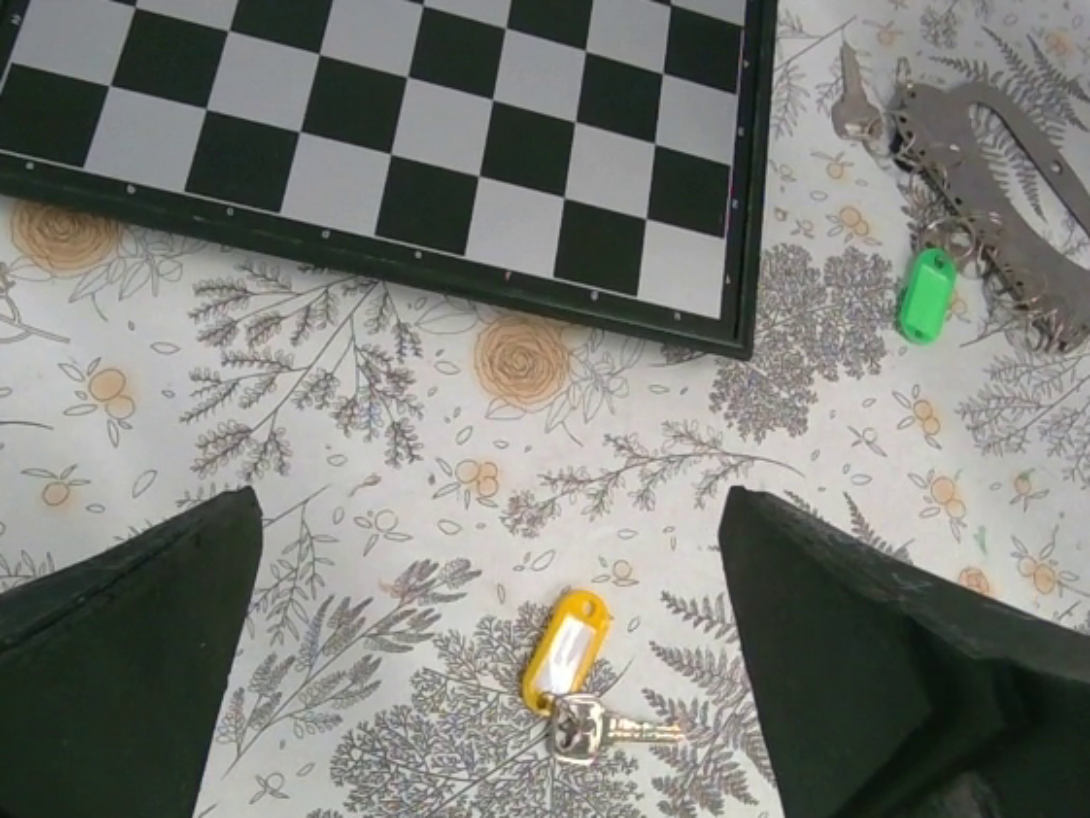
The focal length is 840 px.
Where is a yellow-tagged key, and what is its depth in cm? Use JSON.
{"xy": [564, 657], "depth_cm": 31.1}
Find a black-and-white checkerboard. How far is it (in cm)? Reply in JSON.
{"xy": [449, 96], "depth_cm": 33.7}
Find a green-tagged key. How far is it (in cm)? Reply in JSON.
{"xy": [931, 284], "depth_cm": 38.7}
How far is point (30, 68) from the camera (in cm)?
30.4
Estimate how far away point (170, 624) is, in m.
0.110
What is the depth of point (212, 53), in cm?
32.0
